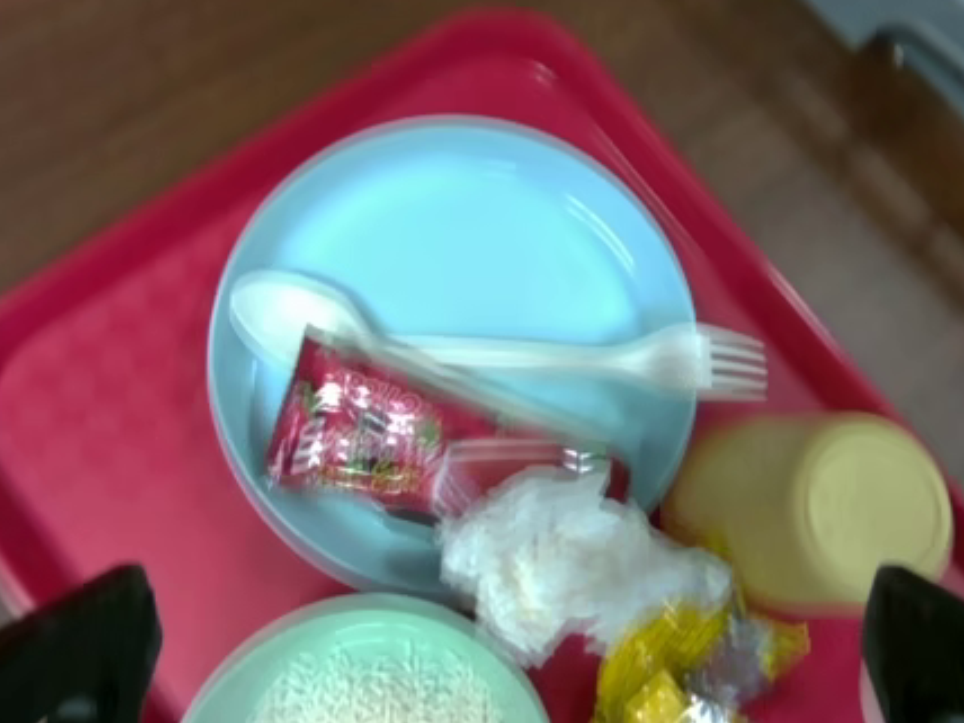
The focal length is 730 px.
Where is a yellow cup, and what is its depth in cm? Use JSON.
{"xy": [814, 489], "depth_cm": 21.5}
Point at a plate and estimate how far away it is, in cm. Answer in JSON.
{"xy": [474, 228], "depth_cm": 30.5}
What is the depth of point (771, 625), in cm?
24.5
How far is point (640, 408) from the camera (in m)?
0.29
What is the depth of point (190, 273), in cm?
29.1
